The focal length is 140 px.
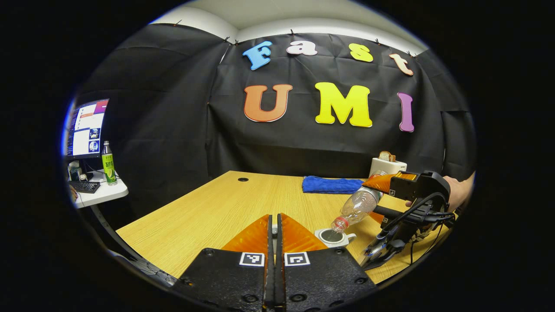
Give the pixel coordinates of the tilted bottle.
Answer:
(357, 207)

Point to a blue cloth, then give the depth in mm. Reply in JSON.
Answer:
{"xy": [331, 185], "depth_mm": 545}

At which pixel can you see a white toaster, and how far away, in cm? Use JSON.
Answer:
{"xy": [387, 166], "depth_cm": 48.6}

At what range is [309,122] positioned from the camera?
72.6cm

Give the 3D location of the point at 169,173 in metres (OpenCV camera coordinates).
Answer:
(-0.610, 0.101, 0.602)

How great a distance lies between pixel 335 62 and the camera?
64.6 centimetres

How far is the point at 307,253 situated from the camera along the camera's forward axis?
2.58 inches

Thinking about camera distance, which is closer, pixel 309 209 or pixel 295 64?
pixel 309 209

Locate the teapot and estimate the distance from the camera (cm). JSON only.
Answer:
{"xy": [331, 236], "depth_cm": 18.1}

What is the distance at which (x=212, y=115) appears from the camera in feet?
2.68

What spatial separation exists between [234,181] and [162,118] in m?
0.57

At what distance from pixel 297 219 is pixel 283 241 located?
270mm

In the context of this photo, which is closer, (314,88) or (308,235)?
(308,235)

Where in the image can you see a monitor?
[84, 130]

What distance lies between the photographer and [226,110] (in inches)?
31.70

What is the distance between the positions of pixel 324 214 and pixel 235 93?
0.92 meters

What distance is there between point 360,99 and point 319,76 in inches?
11.77

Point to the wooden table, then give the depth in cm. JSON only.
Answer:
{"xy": [217, 212], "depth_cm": 32.1}

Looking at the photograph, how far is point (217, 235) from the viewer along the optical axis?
0.23 metres

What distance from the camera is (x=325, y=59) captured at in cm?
66.3

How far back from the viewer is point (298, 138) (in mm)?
741

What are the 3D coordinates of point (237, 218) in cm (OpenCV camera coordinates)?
(-10.0, 17.8, 30.9)

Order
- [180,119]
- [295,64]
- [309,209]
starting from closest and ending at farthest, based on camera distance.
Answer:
[309,209]
[180,119]
[295,64]
